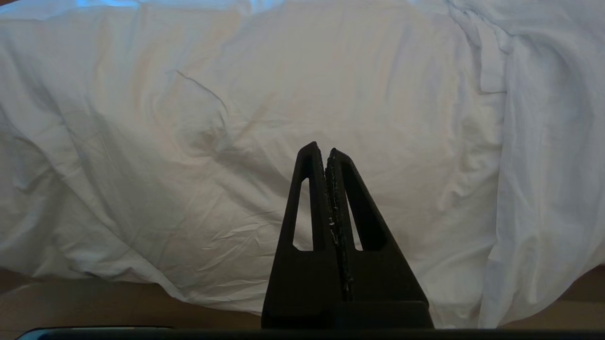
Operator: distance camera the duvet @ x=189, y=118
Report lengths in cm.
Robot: Approx. 37.6 centimeters
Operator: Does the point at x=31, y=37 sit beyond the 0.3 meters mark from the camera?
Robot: Yes
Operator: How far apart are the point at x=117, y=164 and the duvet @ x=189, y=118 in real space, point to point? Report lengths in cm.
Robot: Approx. 10.6 centimeters
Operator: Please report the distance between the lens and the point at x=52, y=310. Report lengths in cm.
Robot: Approx. 73.2 centimeters
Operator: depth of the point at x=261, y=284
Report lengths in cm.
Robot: Approx. 42.1 centimeters
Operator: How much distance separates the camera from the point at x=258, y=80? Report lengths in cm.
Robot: Approx. 38.9 centimeters
